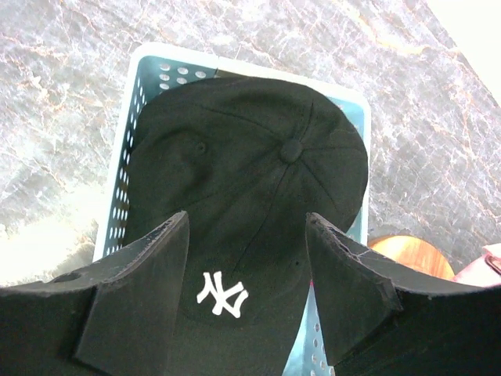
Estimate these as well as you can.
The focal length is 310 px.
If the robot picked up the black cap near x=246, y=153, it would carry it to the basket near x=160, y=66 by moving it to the left in the frame.
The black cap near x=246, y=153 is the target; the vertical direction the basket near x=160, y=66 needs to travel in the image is down.
